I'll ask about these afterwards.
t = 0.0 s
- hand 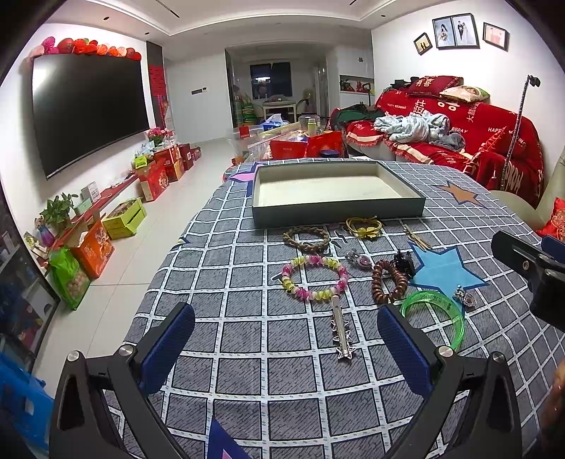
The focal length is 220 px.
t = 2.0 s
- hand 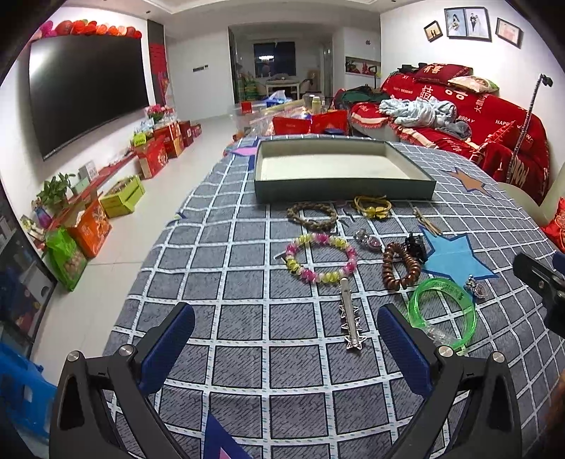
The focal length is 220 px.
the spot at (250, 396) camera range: 0.12 m
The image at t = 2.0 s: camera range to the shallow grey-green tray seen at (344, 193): 0.29 m
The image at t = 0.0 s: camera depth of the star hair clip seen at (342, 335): 0.17 m
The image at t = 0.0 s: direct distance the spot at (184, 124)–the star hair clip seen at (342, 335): 5.20 m
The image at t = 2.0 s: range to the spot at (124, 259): 1.02 m
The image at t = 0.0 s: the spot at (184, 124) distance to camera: 3.98 m
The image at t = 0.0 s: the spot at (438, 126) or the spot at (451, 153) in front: the spot at (451, 153)
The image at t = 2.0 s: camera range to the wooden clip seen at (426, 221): 0.26 m
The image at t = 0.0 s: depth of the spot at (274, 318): 0.20 m
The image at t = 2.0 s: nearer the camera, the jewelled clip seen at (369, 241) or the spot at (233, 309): the spot at (233, 309)
